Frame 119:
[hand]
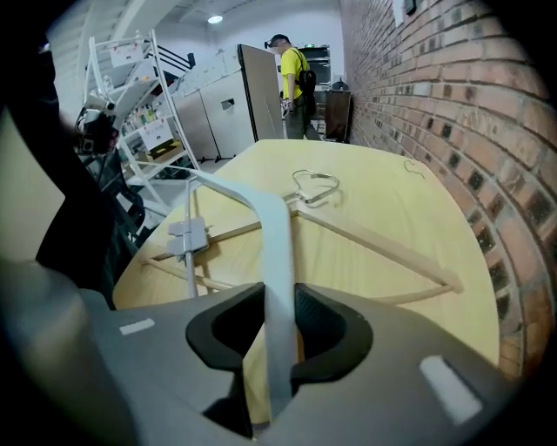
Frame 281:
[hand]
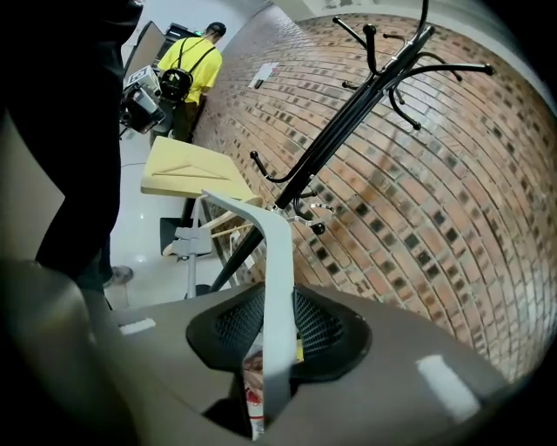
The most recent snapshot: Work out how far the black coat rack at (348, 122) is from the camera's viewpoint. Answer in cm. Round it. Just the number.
21
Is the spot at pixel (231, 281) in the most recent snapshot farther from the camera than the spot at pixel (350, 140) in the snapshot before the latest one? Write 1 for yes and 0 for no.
0
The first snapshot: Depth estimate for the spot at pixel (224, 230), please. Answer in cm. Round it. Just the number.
16
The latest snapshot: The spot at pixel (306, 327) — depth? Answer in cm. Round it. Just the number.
9
